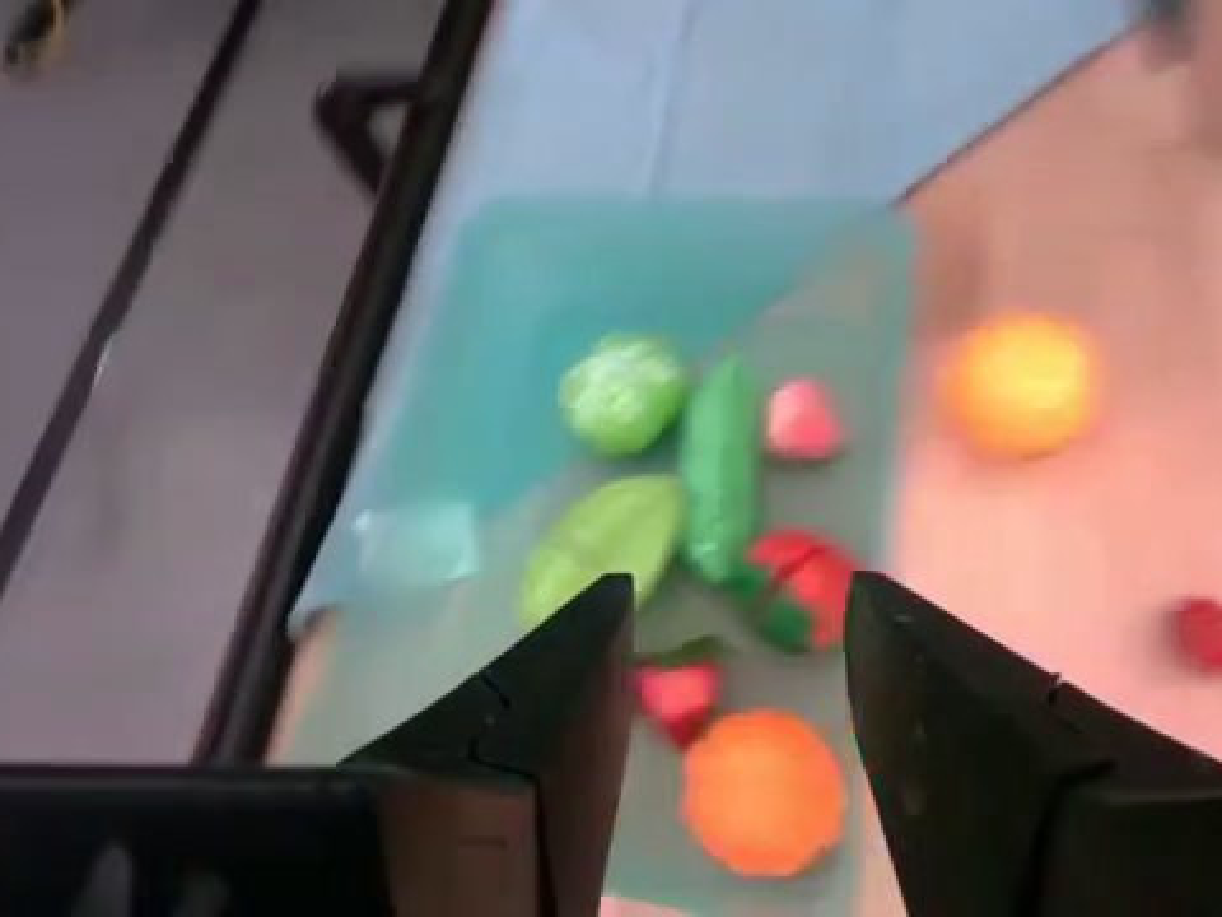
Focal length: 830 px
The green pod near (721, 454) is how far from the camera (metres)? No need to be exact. 0.32 m
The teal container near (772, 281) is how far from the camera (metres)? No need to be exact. 0.36 m
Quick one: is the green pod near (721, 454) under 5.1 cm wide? yes
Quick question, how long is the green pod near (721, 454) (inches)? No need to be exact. 4 in
